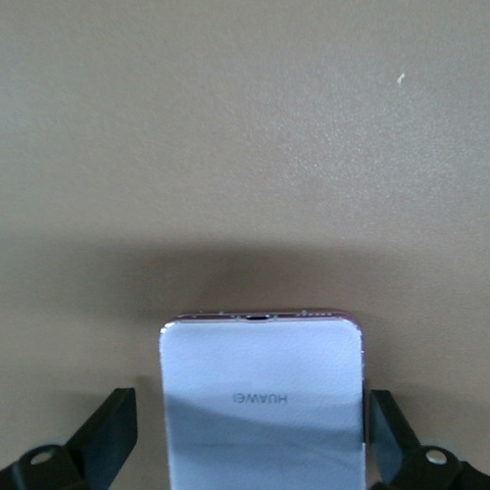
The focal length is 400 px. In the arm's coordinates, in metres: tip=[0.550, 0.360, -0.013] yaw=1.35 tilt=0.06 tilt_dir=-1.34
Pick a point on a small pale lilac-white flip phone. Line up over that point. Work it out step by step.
Small pale lilac-white flip phone: at (265, 403)
Spot straight below the gripper: (252, 399)
Gap right in the picture ≈ 0.007 m
Gap up in the picture ≈ 0.010 m
Picture right, in the arm's axes = (cos(yaw), sin(yaw)) = (cos(1.35), sin(1.35)) = (0.219, 0.976)
Picture up, in the arm's axes = (-sin(yaw), cos(yaw)) = (-0.976, 0.219)
Move = gap right × picture right + gap up × picture up = 0.007 × (0.219, 0.976) + 0.010 × (-0.976, 0.219) = (-0.008, 0.009) m
Target = tip + move = (0.550, 0.360) + (-0.008, 0.009) = (0.542, 0.369) m
Distance to move = √((-0.008)² + 0.009²) = 0.012 m
Already lined up (within 0.02 m)? 0.012 < 0.02, so yes
